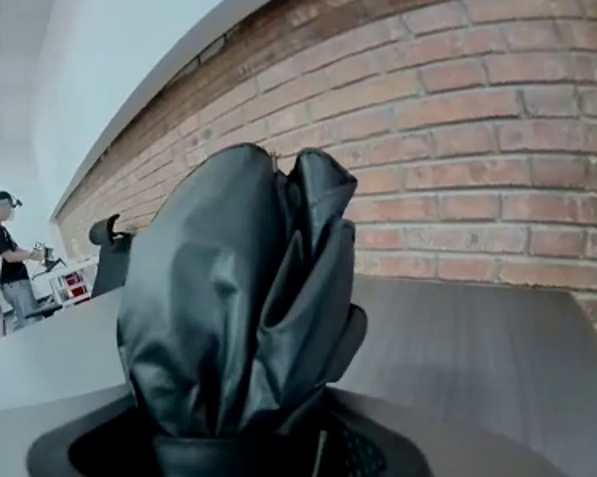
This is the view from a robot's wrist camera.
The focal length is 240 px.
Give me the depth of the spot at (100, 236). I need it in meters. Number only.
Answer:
0.967
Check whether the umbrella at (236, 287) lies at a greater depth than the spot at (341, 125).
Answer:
no
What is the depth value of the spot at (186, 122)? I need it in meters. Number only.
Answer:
0.719
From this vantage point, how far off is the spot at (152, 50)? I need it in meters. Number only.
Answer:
0.523
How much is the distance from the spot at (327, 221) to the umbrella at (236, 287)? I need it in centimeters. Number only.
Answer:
3.9
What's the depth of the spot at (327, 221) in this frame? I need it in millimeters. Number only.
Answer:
87
